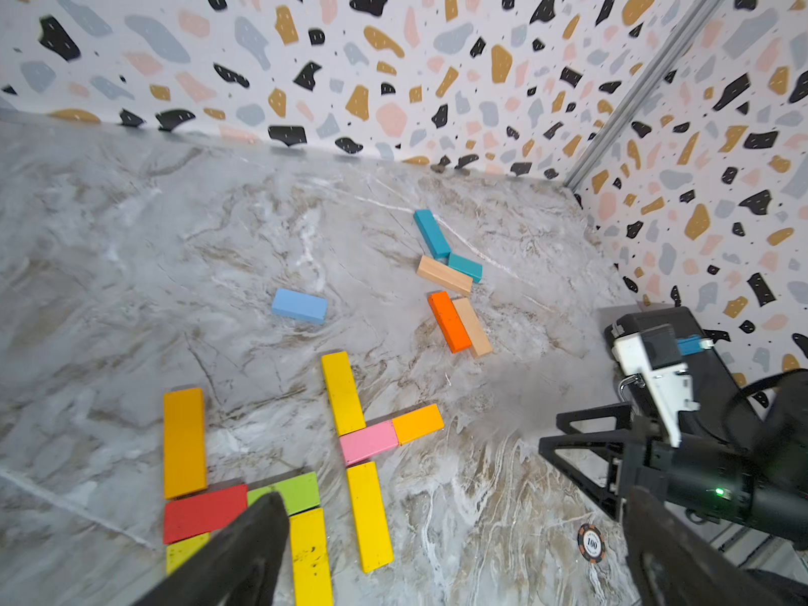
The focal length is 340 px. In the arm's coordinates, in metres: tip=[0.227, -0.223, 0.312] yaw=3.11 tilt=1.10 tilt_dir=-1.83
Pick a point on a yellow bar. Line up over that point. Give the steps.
Yellow bar: at (363, 474)
Going straight down, the gripper lands at: (329, 541)
Offset right in the image: about 0.022 m
Offset up in the image: about 0.056 m
Image right, in the arm's axes = (cos(yaw), sin(yaw)) = (cos(3.11), sin(3.11)) = (-1.000, 0.032)
Image up, in the arm's axes = (-sin(yaw), cos(yaw)) = (-0.032, -1.000)
Move = offset right * image right + offset up * image up = 0.022 * (-1.000, 0.032) + 0.056 * (-0.032, -1.000) = (-0.024, -0.055) m
New position = tip + move = (0.227, -0.223) + (-0.024, -0.055) = (0.203, -0.278) m
Distance to move = sqrt((-0.024)^2 + (-0.055)^2) = 0.060 m
Lined up before the move (within 0.02 m)? 0.060 >= 0.02, so no
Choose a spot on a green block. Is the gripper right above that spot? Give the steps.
Green block: at (299, 489)
Going straight down, the gripper lands at: (329, 541)
Offset right in the image: about -0.036 m
Offset up in the image: about 0.040 m
Image right, in the arm's axes = (cos(yaw), sin(yaw)) = (cos(3.11), sin(3.11)) = (-1.000, 0.032)
Image up, in the arm's axes = (-sin(yaw), cos(yaw)) = (-0.032, -1.000)
Move = offset right * image right + offset up * image up = -0.036 * (-1.000, 0.032) + 0.040 * (-0.032, -1.000) = (0.035, -0.041) m
New position = tip + move = (0.227, -0.223) + (0.035, -0.041) = (0.262, -0.264) m
Distance to move = sqrt(0.035^2 + (-0.041)^2) = 0.054 m
Lined up (within 0.02 m)? 0.054 >= 0.02, so no
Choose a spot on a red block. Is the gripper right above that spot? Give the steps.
Red block: at (198, 514)
Going straight down, the gripper lands at: (329, 541)
Offset right in the image: about -0.113 m
Offset up in the image: about 0.018 m
Image right, in the arm's axes = (cos(yaw), sin(yaw)) = (cos(3.11), sin(3.11)) = (-1.000, 0.032)
Image up, in the arm's axes = (-sin(yaw), cos(yaw)) = (-0.032, -1.000)
Move = offset right * image right + offset up * image up = -0.113 * (-1.000, 0.032) + 0.018 * (-0.032, -1.000) = (0.112, -0.022) m
New position = tip + move = (0.227, -0.223) + (0.112, -0.022) = (0.339, -0.245) m
Distance to move = sqrt(0.112^2 + (-0.022)^2) = 0.114 m
Lined up (within 0.02 m)? 0.114 >= 0.02, so no
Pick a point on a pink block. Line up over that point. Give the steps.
Pink block: at (376, 438)
Going straight down, the gripper lands at: (329, 541)
Offset right in the image: about 0.032 m
Offset up in the image: about 0.090 m
Image right, in the arm's axes = (cos(yaw), sin(yaw)) = (cos(3.11), sin(3.11)) = (-1.000, 0.032)
Image up, in the arm's axes = (-sin(yaw), cos(yaw)) = (-0.032, -1.000)
Move = offset right * image right + offset up * image up = 0.032 * (-1.000, 0.032) + 0.090 * (-0.032, -1.000) = (-0.035, -0.089) m
New position = tip + move = (0.227, -0.223) + (-0.035, -0.089) = (0.192, -0.312) m
Distance to move = sqrt((-0.035)^2 + (-0.089)^2) = 0.096 m
Lined up before the move (within 0.02 m)? 0.096 >= 0.02, so no
